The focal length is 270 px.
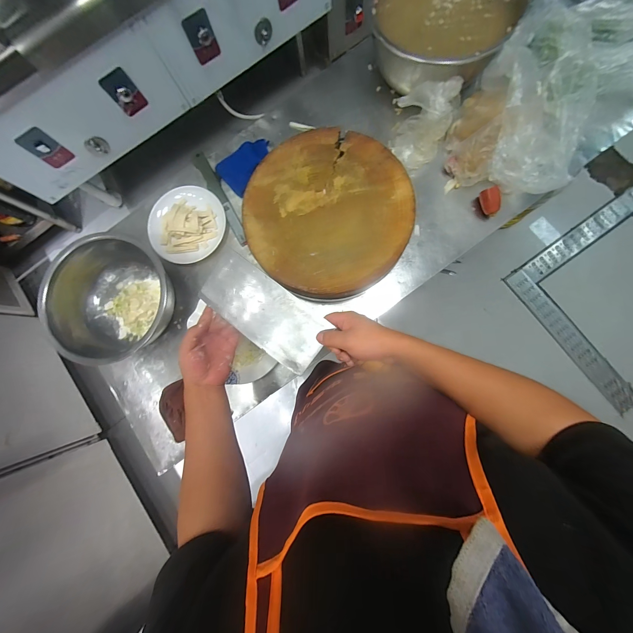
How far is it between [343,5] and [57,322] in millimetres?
1768

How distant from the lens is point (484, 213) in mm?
623

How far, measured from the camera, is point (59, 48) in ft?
2.819

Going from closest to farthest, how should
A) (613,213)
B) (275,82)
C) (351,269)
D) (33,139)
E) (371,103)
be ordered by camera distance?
(351,269), (371,103), (33,139), (613,213), (275,82)

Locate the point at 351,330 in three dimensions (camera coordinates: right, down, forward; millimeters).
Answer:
(51, 21, 398)

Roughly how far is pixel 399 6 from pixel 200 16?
80.0 cm

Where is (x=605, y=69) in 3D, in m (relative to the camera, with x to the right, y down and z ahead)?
(0.620, -0.528, 0.576)

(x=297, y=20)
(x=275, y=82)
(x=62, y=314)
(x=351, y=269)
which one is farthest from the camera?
(x=275, y=82)

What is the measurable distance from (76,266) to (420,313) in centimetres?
137.9

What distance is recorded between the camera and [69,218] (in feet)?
5.274

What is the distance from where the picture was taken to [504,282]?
138.4 cm

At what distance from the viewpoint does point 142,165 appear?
5.071 ft

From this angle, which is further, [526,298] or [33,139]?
[526,298]

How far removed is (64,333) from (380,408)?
0.714m

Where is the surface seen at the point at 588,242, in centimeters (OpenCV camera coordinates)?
(142.5, -39.0, 140.9)

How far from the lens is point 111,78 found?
3.277 feet

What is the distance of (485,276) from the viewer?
1.389m

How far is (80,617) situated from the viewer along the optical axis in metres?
1.198

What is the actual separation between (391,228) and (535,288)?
4.116 ft

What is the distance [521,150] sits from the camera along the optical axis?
1.598 ft

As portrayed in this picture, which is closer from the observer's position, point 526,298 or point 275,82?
point 526,298

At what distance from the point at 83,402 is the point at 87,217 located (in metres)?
1.146

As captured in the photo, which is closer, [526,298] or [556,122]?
[556,122]
